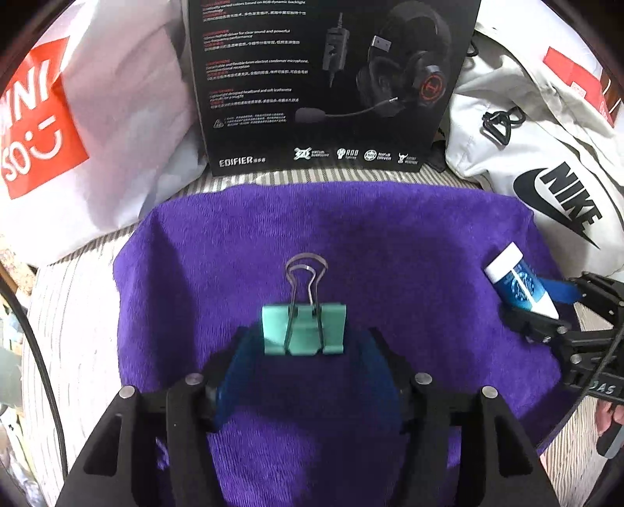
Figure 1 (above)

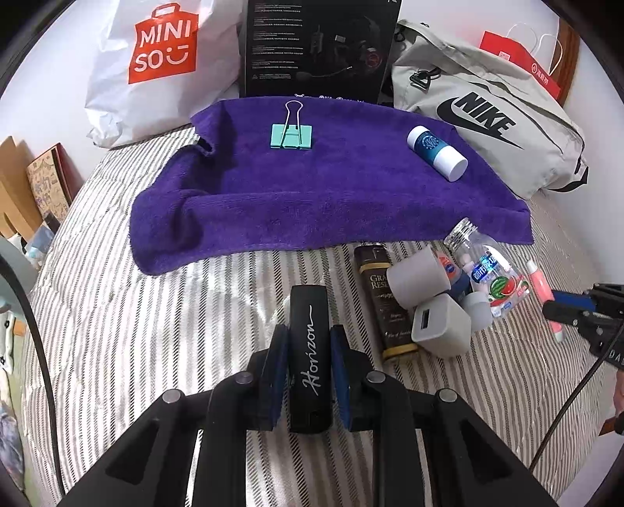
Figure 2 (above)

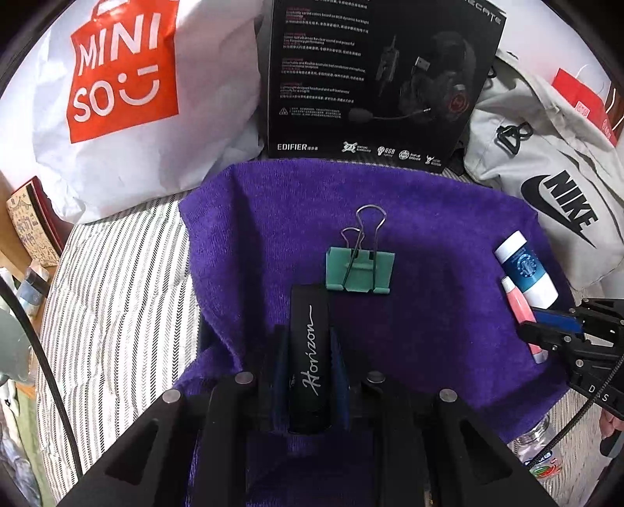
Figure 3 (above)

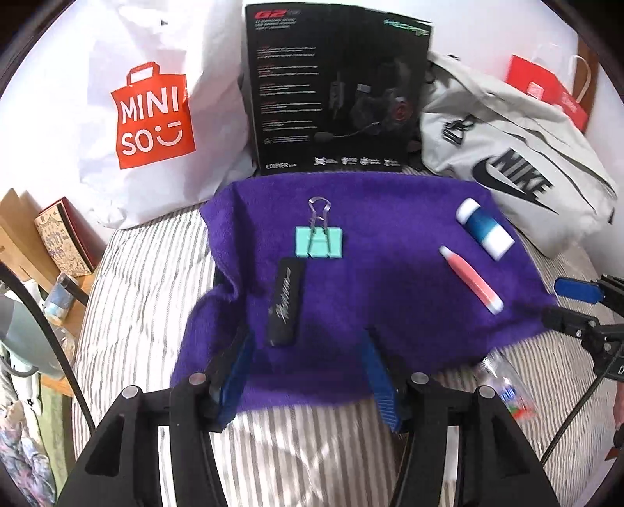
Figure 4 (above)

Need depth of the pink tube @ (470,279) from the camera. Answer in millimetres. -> About 198 mm
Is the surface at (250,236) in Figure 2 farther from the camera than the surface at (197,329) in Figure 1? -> Yep
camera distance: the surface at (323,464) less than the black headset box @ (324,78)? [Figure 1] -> Yep
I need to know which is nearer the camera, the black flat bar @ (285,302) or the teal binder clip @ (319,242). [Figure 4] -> The black flat bar
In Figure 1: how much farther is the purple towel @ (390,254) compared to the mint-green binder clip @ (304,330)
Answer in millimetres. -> About 39 mm
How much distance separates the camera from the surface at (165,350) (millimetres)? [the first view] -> About 98 mm
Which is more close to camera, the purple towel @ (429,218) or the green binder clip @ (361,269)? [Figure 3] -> The green binder clip
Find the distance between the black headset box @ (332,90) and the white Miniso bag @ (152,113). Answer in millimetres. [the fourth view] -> About 189 mm
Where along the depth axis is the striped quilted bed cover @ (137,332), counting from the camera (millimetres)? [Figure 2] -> About 118 mm
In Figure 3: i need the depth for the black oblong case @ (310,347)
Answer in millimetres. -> About 112 mm
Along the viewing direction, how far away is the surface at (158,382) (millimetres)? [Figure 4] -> About 158 mm
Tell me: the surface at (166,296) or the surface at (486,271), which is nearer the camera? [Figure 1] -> The surface at (166,296)
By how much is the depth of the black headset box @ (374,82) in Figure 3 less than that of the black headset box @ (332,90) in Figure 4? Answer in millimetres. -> 61 mm
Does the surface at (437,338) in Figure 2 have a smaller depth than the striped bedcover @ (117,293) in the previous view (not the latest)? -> Yep
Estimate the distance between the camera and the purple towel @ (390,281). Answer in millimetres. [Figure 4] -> About 207 mm
